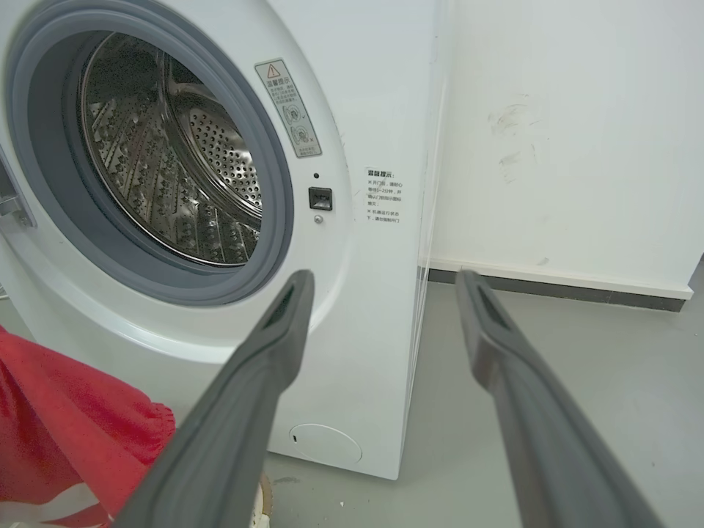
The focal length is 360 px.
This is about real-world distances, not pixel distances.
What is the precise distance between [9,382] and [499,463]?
0.64 m

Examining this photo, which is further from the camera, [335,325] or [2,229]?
[2,229]

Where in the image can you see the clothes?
(37, 425)

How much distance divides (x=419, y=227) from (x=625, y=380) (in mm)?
718

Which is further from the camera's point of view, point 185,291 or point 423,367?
point 423,367

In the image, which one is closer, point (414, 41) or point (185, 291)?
point (414, 41)

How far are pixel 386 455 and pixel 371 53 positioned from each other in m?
0.51

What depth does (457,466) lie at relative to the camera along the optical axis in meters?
0.60

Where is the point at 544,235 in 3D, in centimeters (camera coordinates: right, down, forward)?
(48.5, -7.4, 87.2)

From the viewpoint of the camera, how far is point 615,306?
0.92 m

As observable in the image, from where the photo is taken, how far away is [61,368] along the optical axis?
0.750 ft

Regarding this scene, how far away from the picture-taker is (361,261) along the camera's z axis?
1.155ft

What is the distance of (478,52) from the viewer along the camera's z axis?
711 mm

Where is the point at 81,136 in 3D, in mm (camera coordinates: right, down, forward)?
(-355, -169, 488)

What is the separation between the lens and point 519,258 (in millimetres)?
928

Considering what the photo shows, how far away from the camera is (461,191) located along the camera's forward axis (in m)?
0.88

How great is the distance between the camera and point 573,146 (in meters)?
0.75

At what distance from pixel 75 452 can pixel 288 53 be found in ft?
1.00
